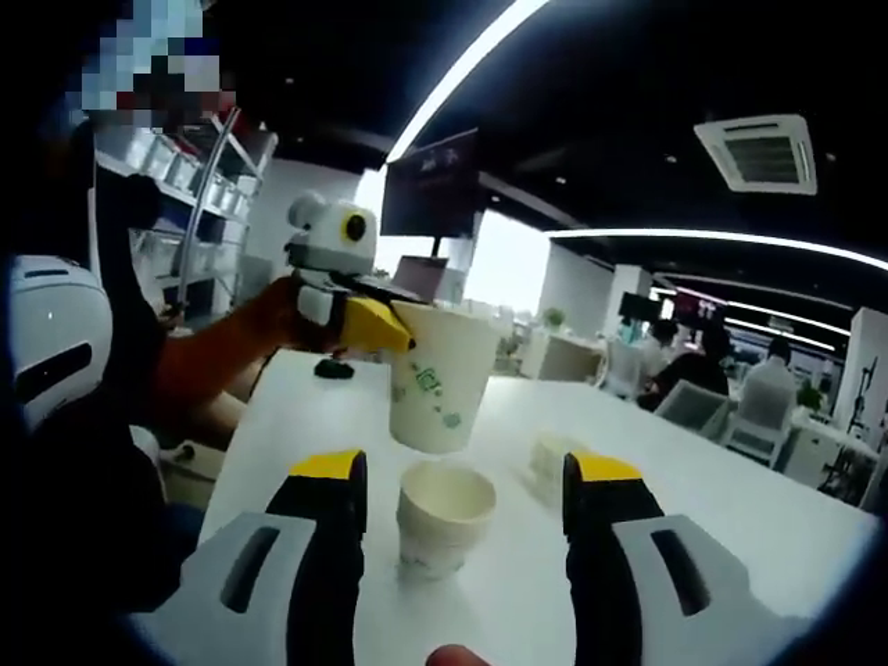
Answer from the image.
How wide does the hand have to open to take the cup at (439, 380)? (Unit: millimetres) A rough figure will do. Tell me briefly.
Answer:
Something like 56 mm.
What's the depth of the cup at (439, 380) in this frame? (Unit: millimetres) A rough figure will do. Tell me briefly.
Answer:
I'd estimate 160 mm.
